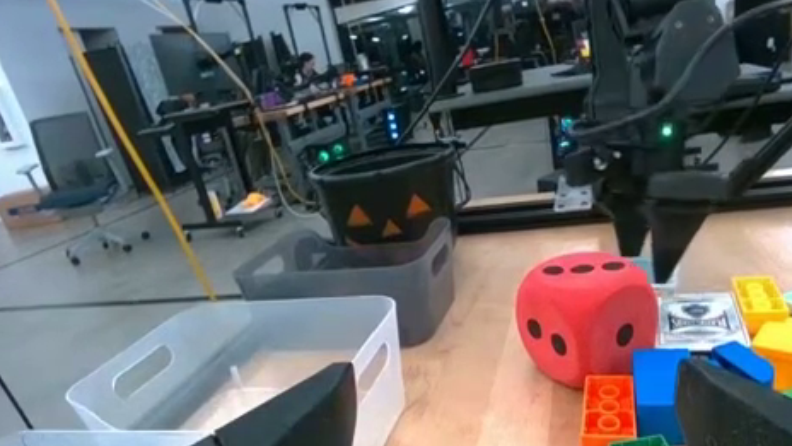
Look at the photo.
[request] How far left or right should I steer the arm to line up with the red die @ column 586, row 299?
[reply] 7.2 centimeters right, approximately.
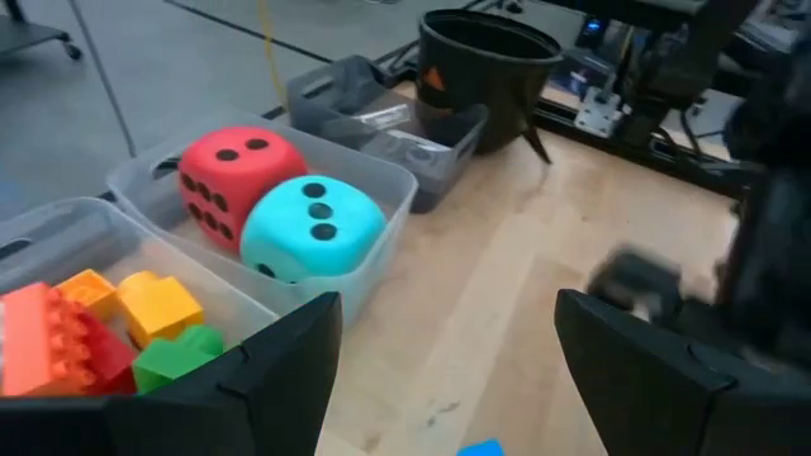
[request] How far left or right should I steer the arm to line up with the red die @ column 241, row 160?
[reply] 14.0 centimeters left, approximately.
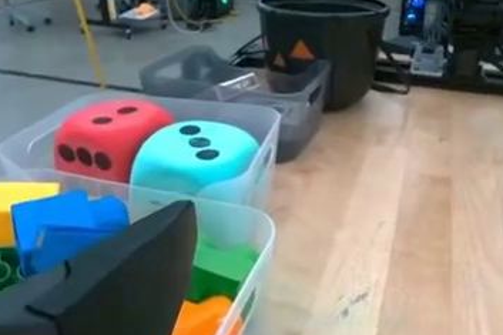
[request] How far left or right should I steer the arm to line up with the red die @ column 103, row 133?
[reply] 17.4 centimeters left, approximately.
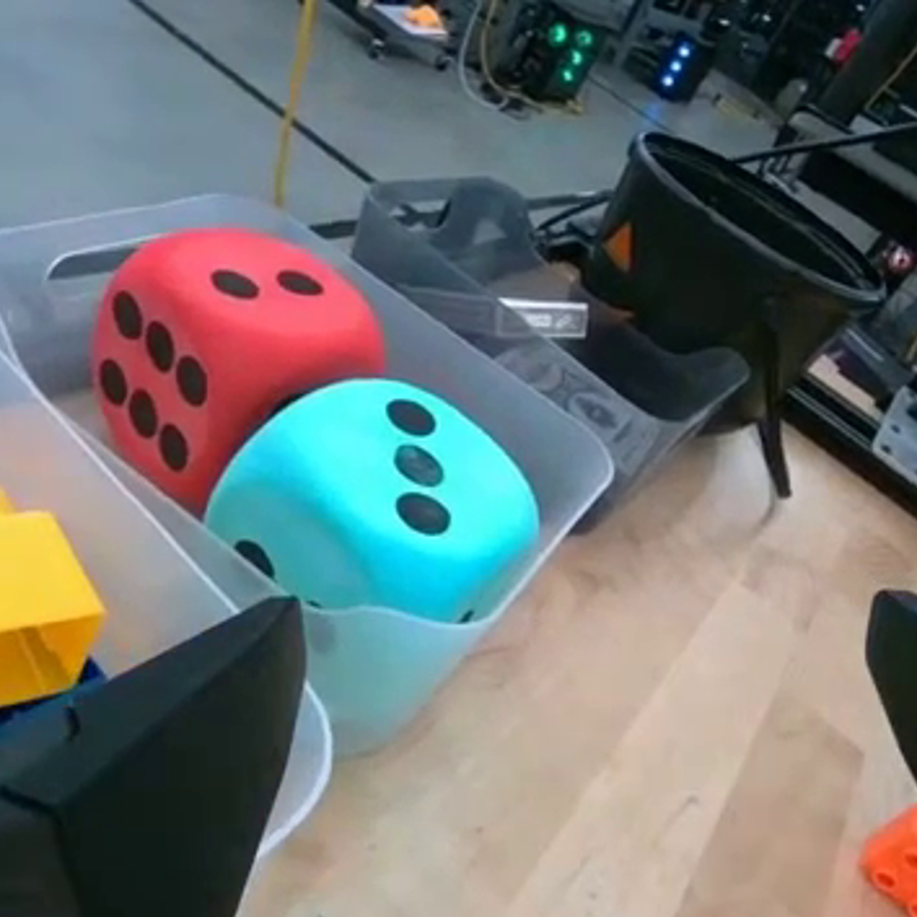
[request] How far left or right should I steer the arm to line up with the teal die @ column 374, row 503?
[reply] 4.7 centimeters left, approximately.
